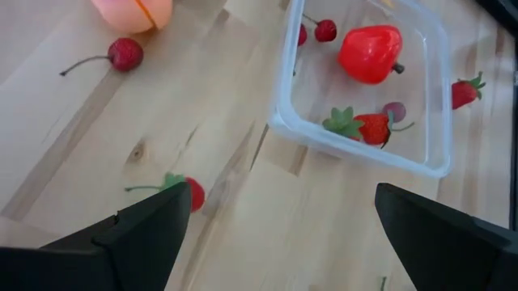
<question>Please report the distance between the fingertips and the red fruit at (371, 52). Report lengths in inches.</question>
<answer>about 7.9 inches</answer>
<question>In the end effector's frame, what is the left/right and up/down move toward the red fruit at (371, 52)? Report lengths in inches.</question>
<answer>3.7 inches to the right; 2.2 inches up</answer>
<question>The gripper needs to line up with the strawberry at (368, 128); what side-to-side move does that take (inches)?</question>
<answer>3.7 inches to the right</answer>
